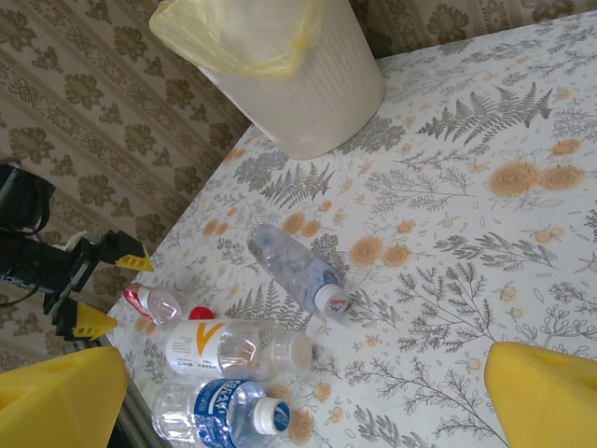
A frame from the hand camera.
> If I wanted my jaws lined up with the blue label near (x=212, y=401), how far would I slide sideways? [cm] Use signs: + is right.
-8.5
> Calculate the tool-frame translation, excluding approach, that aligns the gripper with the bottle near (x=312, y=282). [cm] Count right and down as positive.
1.2, 15.1
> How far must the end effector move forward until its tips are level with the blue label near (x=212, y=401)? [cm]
17.4
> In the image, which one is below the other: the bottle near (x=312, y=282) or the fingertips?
the fingertips
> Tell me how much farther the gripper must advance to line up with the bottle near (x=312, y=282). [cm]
26.0
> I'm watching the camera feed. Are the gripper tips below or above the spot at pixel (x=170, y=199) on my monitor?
below
